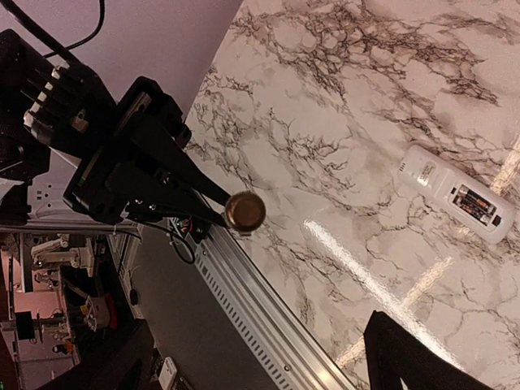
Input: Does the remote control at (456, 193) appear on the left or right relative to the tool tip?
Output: Right for the remote control at (456, 193).
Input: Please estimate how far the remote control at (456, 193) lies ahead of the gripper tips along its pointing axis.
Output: Looks like 14.7 cm.
